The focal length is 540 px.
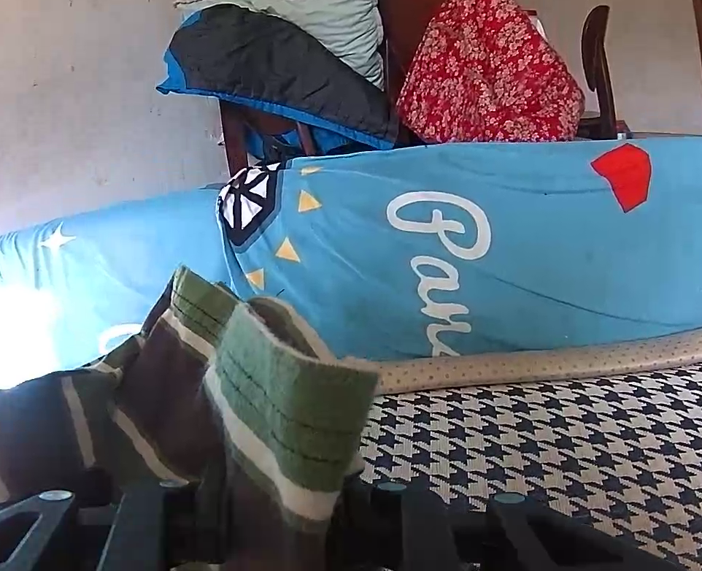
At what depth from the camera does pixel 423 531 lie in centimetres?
7.6

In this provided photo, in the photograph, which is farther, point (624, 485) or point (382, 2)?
point (382, 2)

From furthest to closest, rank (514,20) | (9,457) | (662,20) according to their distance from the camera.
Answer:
(662,20), (514,20), (9,457)

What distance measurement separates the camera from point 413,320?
451mm

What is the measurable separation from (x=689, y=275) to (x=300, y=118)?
103.6 cm

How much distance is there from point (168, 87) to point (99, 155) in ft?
0.838

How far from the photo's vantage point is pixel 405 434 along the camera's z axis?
37.7cm

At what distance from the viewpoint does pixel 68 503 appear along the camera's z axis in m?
0.076

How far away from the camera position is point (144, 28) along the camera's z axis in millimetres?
1372

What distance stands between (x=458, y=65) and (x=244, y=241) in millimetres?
944

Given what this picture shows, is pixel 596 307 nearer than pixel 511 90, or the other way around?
pixel 596 307

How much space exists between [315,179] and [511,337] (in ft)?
0.697

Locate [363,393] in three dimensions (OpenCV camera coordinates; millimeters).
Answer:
(2, 18, 89)

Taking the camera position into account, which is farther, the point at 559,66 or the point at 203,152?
the point at 203,152

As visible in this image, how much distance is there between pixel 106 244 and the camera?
47.9 cm

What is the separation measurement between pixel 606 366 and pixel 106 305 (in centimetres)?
45.0

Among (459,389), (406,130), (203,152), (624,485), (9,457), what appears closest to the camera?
(9,457)

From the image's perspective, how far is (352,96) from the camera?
1249 mm

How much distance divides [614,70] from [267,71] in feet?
9.944

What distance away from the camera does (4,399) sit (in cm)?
15.3

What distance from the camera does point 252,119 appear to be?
1456 mm

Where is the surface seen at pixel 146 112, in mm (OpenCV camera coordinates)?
(-558, -496, 1397)

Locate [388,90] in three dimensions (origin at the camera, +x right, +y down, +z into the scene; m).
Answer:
(0.103, -0.487, 1.301)
